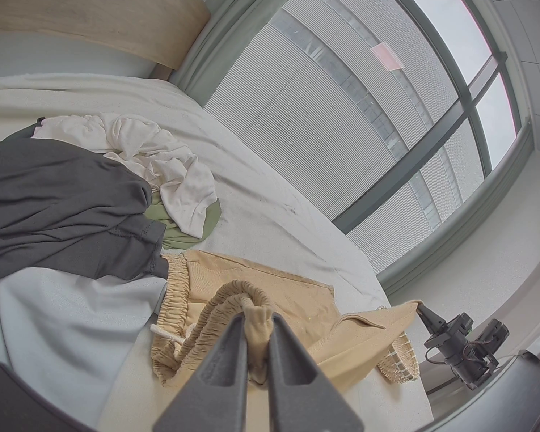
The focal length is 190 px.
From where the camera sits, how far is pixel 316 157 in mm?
1264

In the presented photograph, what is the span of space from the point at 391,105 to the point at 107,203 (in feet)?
5.271

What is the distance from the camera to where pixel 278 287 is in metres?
0.341

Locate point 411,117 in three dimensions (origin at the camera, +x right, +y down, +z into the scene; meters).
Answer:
(1.081, -0.738, 1.131)

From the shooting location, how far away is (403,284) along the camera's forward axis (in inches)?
62.48

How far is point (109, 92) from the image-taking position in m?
0.349

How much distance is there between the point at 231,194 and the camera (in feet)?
1.567

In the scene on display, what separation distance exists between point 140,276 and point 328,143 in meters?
1.318

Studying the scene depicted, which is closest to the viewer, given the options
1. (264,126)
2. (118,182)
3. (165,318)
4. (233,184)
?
(165,318)

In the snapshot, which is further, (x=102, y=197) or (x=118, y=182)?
(x=118, y=182)

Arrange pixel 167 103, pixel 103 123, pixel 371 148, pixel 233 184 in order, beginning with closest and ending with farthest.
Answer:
pixel 103 123
pixel 233 184
pixel 167 103
pixel 371 148

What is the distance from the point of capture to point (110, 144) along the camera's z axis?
21.2cm

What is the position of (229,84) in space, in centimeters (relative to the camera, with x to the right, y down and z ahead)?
(-23.5, -81.3, 99.2)

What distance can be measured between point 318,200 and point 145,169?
1.299 metres

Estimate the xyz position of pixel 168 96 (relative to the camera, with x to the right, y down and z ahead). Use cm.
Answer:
(-43.4, -53.0, 66.3)

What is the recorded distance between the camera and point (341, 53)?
0.925 m

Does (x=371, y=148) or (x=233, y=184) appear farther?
(x=371, y=148)

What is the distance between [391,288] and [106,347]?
2146mm

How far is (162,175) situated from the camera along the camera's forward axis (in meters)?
0.265

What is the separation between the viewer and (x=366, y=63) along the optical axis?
37.36 inches

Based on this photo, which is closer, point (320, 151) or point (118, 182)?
point (118, 182)

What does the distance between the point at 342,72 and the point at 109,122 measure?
1.319 metres

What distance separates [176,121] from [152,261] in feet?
1.828
